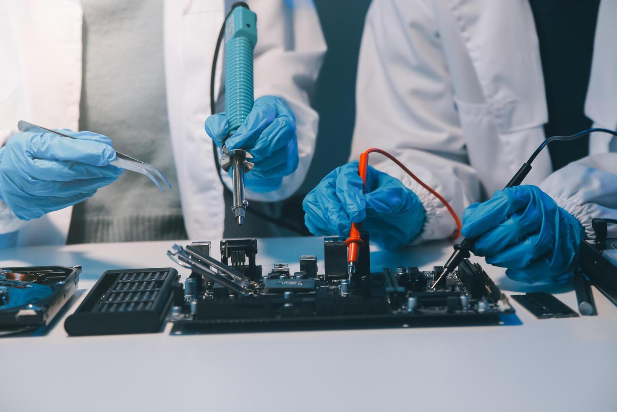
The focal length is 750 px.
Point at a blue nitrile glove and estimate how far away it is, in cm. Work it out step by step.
Location: (366, 208)
Edge pixels: (306, 197), (423, 217)
Apparent span = √((423 - 306)² + (217 - 197)²) = 119 px
Actual span ≈ 11.4 cm
Distance = focal length · actual span / apparent span = 750 · 11.4 / 119 = 71.8 cm
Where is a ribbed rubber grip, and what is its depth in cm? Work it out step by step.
Location: (239, 81)
Edge pixels: (235, 131), (240, 36)
Apparent span = √((240 - 235)² + (131 - 36)²) = 95 px
Actual span ≈ 8.7 cm
Distance = focal length · actual span / apparent span = 750 · 8.7 / 95 = 68.7 cm
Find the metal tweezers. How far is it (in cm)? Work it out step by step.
Location: (116, 162)
Edge pixels: (18, 122), (170, 185)
Apparent span = √((170 - 18)² + (185 - 122)²) = 165 px
Actual span ≈ 14.6 cm
Distance = focal length · actual span / apparent span = 750 · 14.6 / 165 = 66.4 cm
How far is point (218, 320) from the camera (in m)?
0.55
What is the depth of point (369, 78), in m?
0.96
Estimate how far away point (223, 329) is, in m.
0.56
